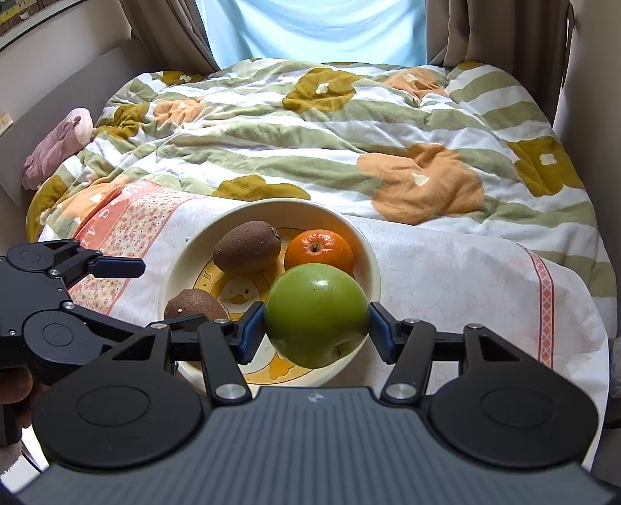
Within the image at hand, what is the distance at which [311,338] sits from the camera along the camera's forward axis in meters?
0.11

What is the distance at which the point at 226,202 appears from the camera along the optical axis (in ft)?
1.23

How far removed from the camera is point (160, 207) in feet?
1.23

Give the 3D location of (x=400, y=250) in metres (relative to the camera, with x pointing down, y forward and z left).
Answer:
(0.012, 0.273, -0.084)

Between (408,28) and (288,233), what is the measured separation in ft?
4.09

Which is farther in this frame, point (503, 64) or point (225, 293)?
point (503, 64)

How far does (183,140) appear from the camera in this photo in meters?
0.83

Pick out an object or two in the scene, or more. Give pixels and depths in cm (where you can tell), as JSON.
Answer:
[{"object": "pink plush toy", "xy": [58, 147]}, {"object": "green apple", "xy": [316, 315], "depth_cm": 11.1}, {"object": "white floral cloth", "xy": [446, 280], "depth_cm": 24.5}, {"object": "striped quilt", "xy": [310, 128], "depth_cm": 72.6}]

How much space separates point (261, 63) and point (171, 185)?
2.245 ft

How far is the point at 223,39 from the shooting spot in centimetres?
126.0

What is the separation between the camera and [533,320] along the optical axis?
198mm

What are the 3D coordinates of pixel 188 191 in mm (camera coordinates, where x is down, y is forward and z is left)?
(-119, 684, 321)

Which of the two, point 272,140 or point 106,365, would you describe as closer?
point 106,365

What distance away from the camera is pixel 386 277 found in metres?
0.26

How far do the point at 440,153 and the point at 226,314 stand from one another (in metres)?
0.59

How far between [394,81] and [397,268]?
2.693 feet

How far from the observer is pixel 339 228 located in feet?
0.87

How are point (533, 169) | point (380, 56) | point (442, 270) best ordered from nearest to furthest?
point (442, 270), point (533, 169), point (380, 56)
